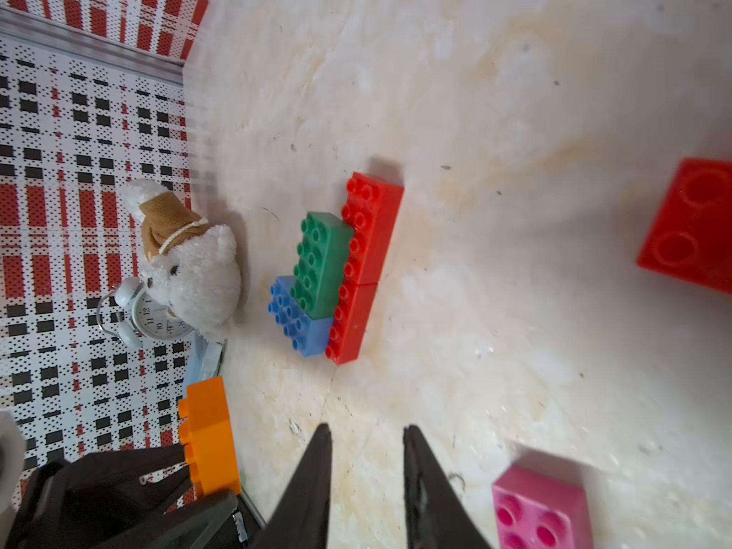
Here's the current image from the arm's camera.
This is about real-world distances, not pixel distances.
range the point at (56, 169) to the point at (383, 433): 736mm
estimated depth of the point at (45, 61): 542mm
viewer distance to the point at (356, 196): 201mm
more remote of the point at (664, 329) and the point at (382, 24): The point at (382, 24)
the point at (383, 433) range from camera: 224mm
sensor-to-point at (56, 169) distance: 556mm
